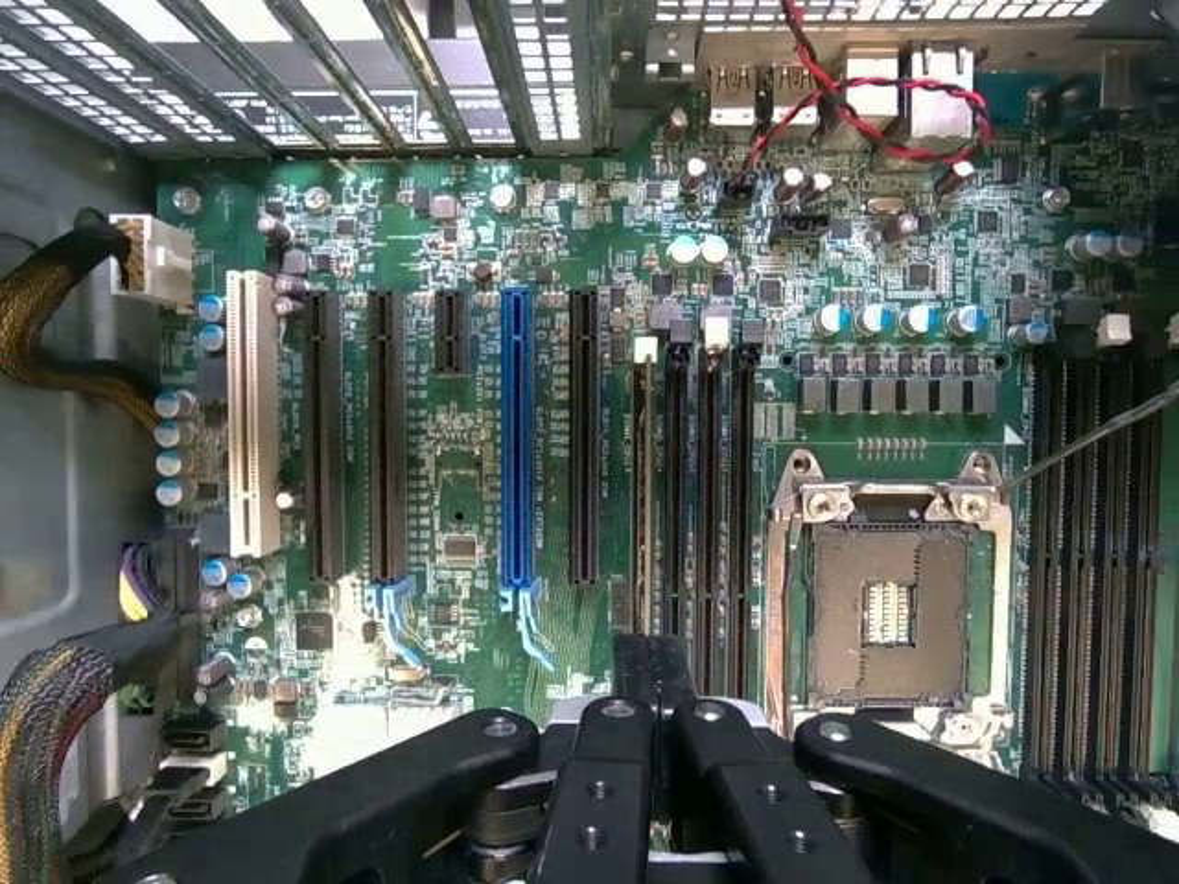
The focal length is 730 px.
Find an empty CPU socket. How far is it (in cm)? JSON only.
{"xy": [888, 610], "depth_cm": 22.6}
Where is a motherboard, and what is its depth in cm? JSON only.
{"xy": [463, 463], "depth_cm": 22.7}
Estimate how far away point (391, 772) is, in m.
0.091
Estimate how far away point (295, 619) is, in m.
0.230
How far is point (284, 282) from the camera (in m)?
0.215
